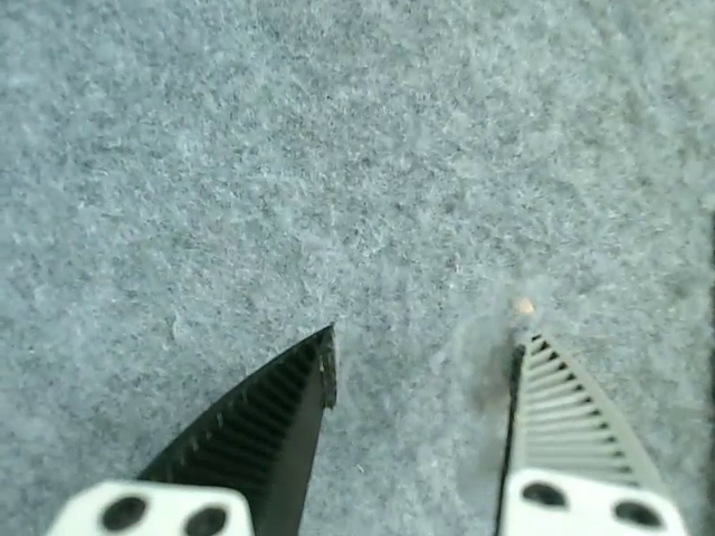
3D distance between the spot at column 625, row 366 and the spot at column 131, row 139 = 16.5 centimeters
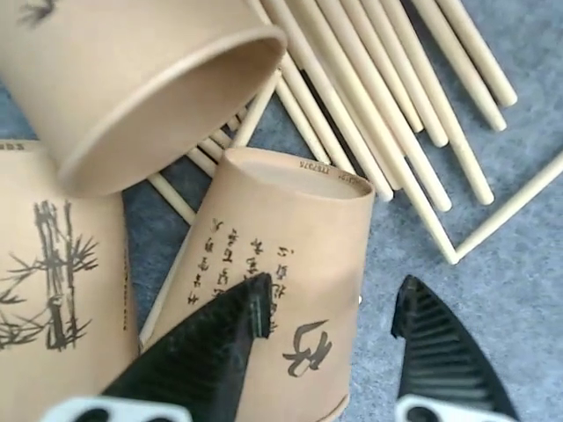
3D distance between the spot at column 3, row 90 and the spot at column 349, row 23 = 13.3 centimeters
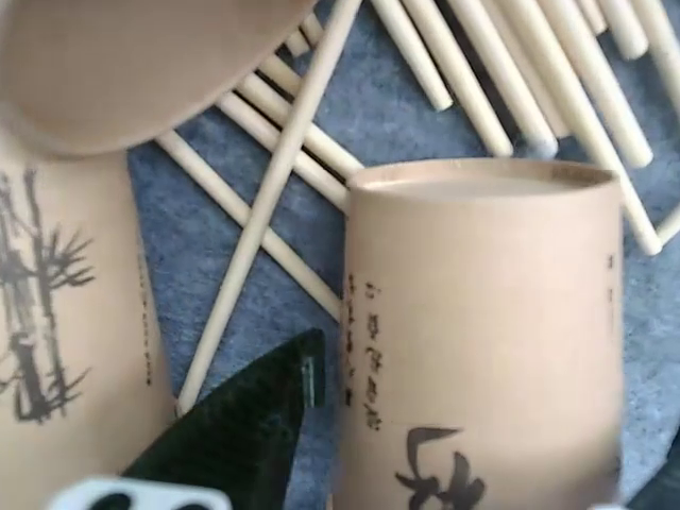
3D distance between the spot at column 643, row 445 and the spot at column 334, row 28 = 16.5 centimeters
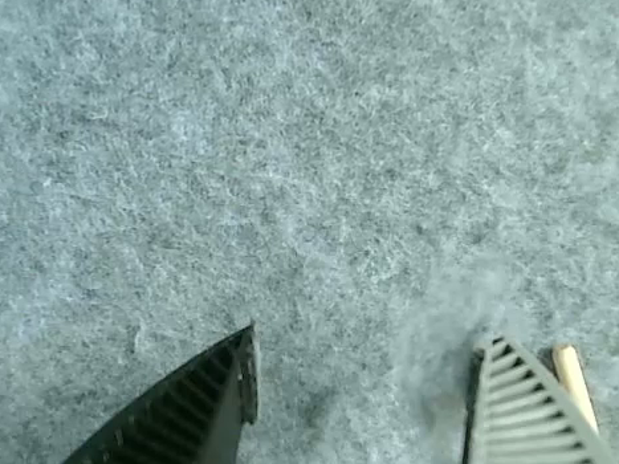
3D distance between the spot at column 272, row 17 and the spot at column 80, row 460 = 10.5 centimeters
